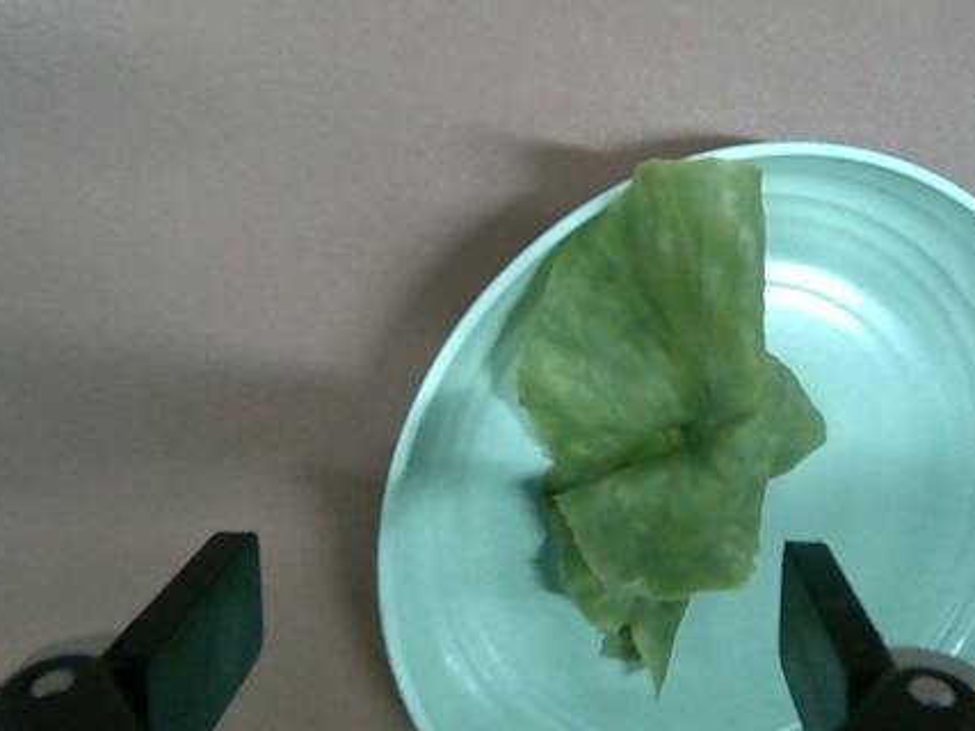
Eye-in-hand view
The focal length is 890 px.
How far must the jaws travel forward to reach the level of the mint plate near <962, 421> in inches? Tell me briefly.
3.5 inches from the fingertips.

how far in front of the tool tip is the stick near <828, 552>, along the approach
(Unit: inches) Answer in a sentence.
I don't see a stick.

Depth of the lettuce from the viewer in inches? Tell me briefly.
8.1 inches or so.

